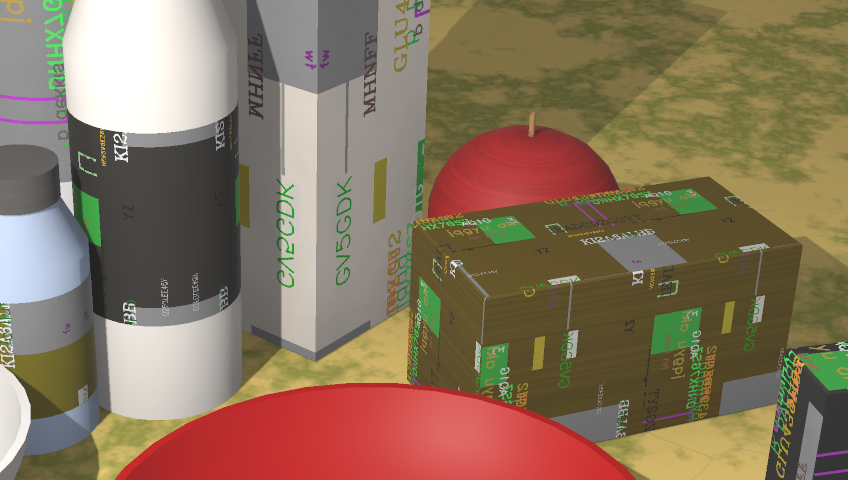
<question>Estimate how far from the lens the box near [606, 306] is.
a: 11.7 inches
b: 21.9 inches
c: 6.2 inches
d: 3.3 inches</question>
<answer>b: 21.9 inches</answer>
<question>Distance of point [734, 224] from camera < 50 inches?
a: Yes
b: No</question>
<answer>a: Yes</answer>
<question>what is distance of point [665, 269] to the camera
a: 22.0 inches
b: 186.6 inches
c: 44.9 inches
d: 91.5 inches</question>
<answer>a: 22.0 inches</answer>
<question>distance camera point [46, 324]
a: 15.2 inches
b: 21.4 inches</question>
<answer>b: 21.4 inches</answer>
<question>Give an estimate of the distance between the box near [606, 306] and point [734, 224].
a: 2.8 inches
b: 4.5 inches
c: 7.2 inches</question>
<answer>a: 2.8 inches</answer>
